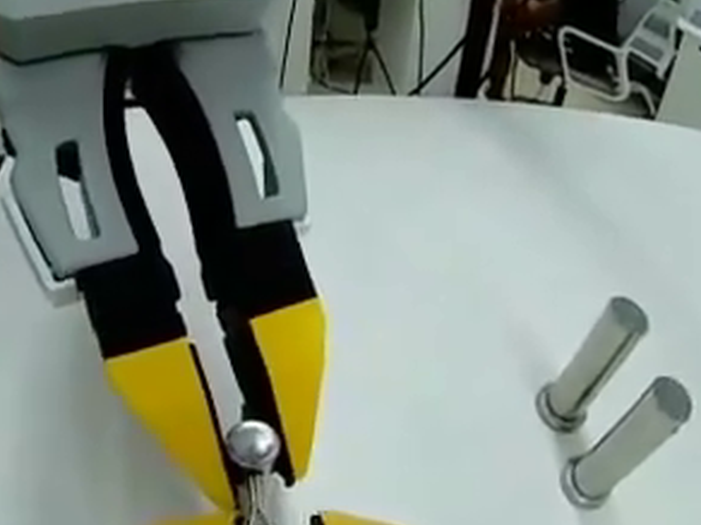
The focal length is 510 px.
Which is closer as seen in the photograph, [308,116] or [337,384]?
[337,384]

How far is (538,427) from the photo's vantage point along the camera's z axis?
20.9 centimetres

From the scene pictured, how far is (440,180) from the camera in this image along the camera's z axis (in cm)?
35.4

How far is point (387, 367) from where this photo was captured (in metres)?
0.223

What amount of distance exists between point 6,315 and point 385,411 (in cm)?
18.8

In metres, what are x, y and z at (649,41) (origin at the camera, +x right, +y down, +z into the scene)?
(2.047, -1.449, 2.726)

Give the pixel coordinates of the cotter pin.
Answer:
[255, 509]

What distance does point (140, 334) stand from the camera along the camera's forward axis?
4.25 inches

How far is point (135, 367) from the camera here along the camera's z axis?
0.348 feet

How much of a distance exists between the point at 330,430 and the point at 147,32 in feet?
0.511

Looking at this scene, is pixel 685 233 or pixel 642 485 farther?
pixel 685 233

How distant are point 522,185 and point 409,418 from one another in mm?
231

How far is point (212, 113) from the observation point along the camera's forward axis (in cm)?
13.0

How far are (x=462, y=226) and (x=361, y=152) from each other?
10.0 centimetres

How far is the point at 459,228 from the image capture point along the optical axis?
0.312 metres

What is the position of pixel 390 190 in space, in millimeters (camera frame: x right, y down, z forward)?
(27, -47, 334)

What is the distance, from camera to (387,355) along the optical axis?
22.8cm

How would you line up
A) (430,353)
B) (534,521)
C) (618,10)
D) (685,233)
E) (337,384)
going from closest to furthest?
(534,521)
(337,384)
(430,353)
(685,233)
(618,10)
